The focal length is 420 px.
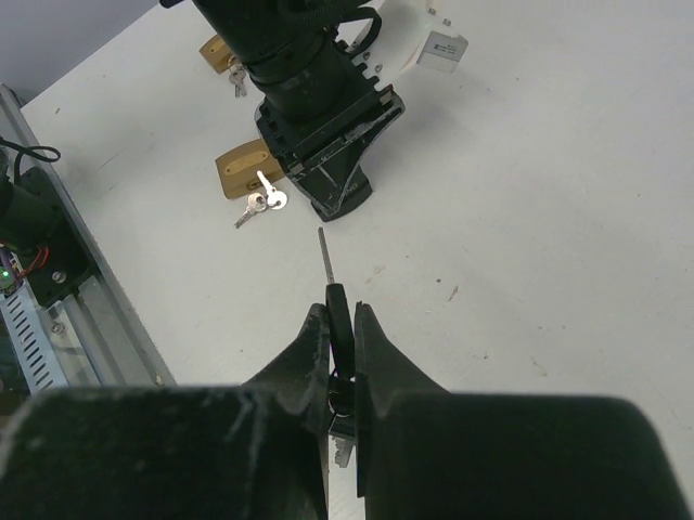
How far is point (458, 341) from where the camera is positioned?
13.21 inches

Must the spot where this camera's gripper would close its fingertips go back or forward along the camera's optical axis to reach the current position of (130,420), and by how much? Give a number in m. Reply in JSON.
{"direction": "back", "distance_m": 0.116}

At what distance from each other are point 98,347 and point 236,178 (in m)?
0.22

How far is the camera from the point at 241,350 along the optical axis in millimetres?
375

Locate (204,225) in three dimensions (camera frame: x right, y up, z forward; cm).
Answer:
(-15.0, 3.9, 43.7)

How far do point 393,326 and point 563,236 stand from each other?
160mm

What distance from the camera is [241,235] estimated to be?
1.385 feet

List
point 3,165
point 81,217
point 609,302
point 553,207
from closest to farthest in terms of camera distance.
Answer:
1. point 609,302
2. point 553,207
3. point 3,165
4. point 81,217

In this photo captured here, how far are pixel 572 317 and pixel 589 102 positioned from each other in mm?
210

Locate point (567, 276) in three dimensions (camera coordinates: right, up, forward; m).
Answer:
(0.175, -0.011, 0.335)

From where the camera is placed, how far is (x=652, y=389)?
0.29 meters

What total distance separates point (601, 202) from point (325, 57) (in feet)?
0.83

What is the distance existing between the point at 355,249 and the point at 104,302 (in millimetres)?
268

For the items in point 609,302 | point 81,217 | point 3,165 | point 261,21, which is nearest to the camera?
point 261,21

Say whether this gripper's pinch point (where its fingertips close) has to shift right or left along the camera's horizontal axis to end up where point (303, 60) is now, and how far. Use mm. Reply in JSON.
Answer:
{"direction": "left", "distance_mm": 27}

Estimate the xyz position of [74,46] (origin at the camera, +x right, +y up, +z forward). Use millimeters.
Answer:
(-429, 340, 653)

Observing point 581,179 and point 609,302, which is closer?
point 609,302

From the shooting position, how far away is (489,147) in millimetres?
396

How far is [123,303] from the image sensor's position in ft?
1.40

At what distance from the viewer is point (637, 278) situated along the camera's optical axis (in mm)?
322

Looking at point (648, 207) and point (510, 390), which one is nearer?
point (510, 390)

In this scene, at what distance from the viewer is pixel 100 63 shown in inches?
23.21

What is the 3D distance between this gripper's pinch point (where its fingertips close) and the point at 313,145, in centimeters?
18.7

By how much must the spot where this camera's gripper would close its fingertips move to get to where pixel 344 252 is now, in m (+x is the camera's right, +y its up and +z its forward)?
(-0.003, 0.027, 0.240)

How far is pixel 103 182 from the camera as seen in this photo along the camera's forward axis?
1.630 feet

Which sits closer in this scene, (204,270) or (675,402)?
(675,402)

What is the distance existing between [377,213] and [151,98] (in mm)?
354
